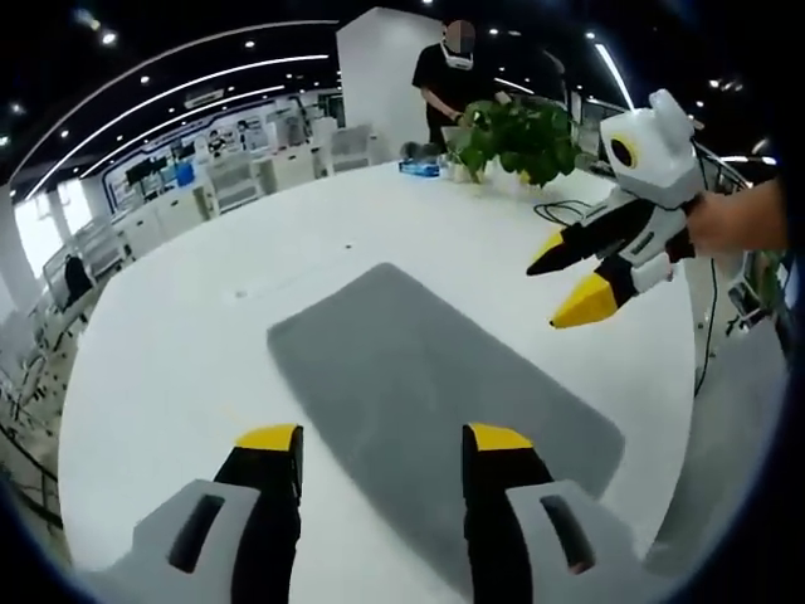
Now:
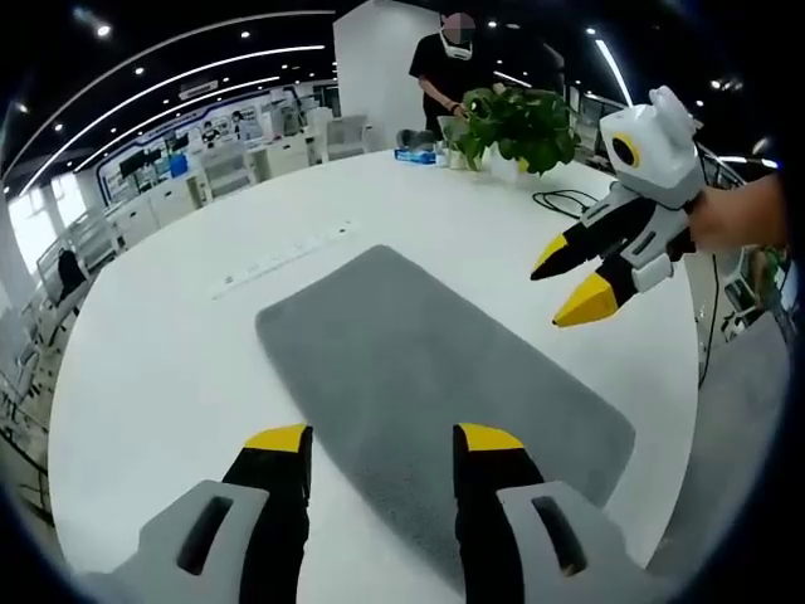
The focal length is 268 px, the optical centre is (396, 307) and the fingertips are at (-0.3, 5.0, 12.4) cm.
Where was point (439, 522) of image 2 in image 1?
[442, 523]
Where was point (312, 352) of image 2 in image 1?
[320, 366]
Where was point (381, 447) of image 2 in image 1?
[384, 452]
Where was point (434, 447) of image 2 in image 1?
[436, 450]
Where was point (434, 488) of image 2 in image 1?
[436, 490]
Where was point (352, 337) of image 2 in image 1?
[358, 352]
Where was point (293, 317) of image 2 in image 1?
[303, 332]
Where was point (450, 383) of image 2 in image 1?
[450, 393]
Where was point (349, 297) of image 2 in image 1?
[355, 314]
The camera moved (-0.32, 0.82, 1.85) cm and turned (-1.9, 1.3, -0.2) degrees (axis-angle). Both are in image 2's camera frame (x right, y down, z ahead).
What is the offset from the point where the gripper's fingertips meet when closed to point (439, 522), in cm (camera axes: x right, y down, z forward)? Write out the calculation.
Match in image 1: (442, 523)
Lens distortion: too large to triangulate
Estimated depth ≈ 13.2 cm
Right of the camera ≈ 2.9 cm
Down from the camera ≈ 14.2 cm
From the fingertips = (right, down, depth) − fingertips = (2.9, 14.2, 13.2) − (-0.3, 5.0, 12.4) = (3.2, 9.2, 0.8) cm
Between the fingers? no
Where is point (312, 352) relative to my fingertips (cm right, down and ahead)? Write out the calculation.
Match in image 1: (320, 366)
Lens distortion: small
Without the rotation = (320, 366) rotated by (1.9, -1.3, 0.2) degrees = (314, 357)
Shift in y = 357 − 352 = 5 px, too small to triangulate
Estimated depth ≈ 24.4 cm
Right of the camera ≈ -8.0 cm
Down from the camera ≈ 4.3 cm
From the fingertips = (right, down, depth) − fingertips = (-8.0, 4.3, 24.4) − (-0.3, 5.0, 12.4) = (-7.7, -0.7, 12.0) cm
Between the fingers? no
